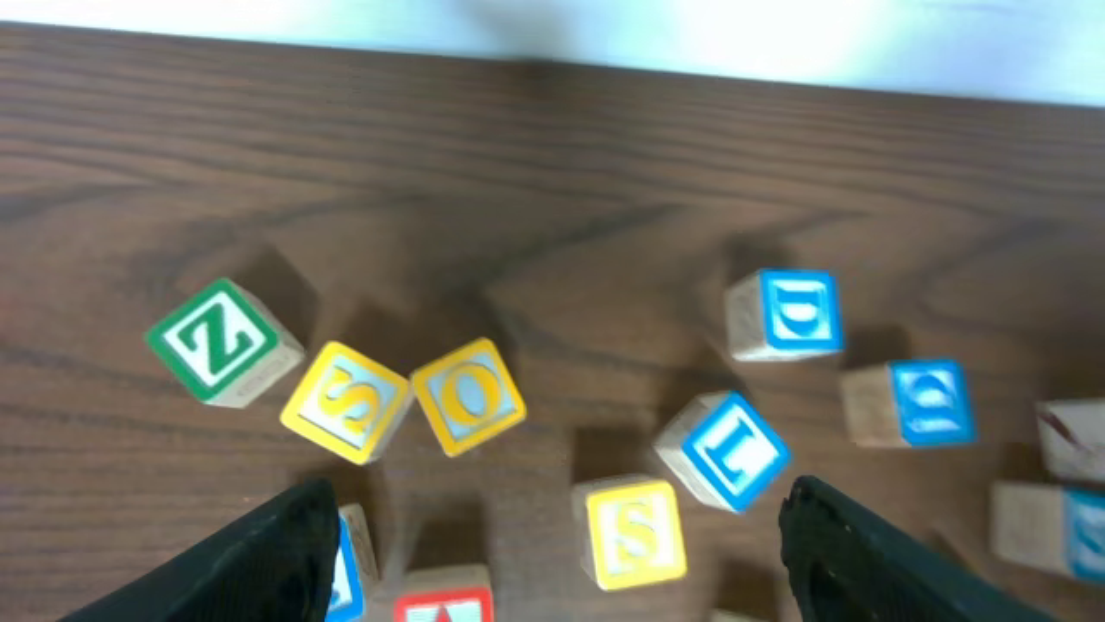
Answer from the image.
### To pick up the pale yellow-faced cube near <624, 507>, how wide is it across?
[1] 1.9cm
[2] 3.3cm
2

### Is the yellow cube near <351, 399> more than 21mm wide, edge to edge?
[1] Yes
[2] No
1

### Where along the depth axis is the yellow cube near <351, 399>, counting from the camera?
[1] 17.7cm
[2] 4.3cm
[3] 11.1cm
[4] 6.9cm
1

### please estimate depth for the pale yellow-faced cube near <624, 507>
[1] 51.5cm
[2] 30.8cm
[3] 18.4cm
3

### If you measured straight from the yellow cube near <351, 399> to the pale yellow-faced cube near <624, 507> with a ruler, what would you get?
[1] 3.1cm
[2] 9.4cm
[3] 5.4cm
2

